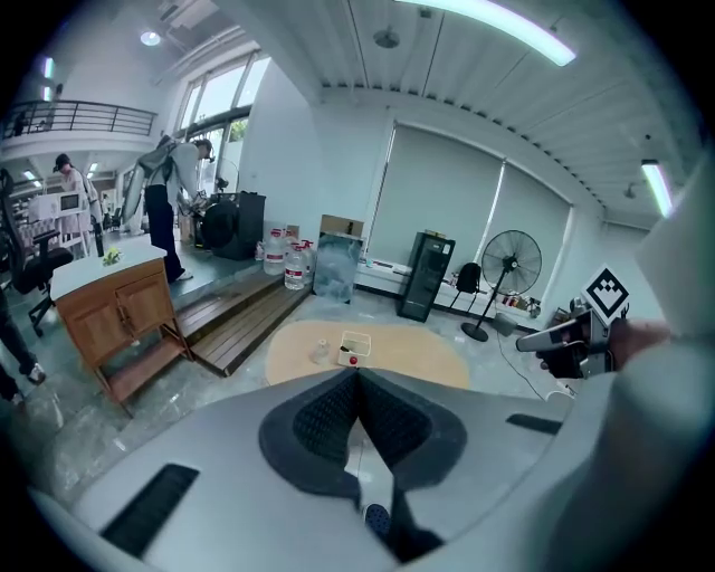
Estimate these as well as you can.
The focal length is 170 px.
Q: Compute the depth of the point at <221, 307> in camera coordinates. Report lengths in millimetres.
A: 1192 mm
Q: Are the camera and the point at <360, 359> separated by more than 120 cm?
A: no
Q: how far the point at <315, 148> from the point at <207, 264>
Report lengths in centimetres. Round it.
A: 213 cm
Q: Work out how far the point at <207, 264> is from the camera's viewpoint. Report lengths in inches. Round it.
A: 65 in
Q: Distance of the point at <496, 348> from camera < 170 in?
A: yes
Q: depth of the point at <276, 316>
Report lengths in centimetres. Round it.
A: 144 cm
